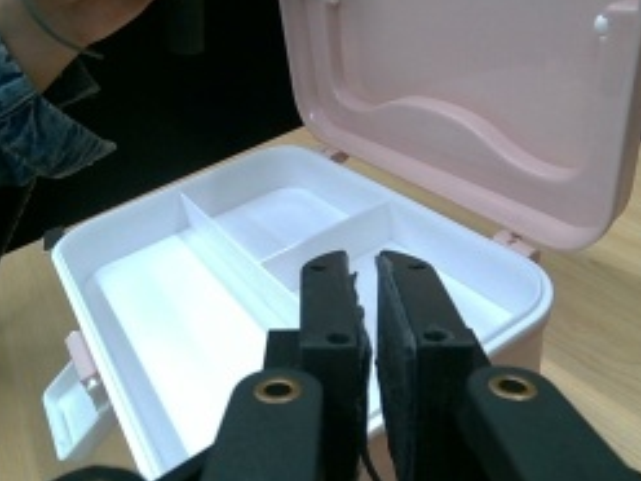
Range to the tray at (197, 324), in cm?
The tray at (197, 324) sits about 26.4 cm away.

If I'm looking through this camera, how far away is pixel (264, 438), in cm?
5.9 cm or so.

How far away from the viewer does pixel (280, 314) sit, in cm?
Approximately 24.5 cm.

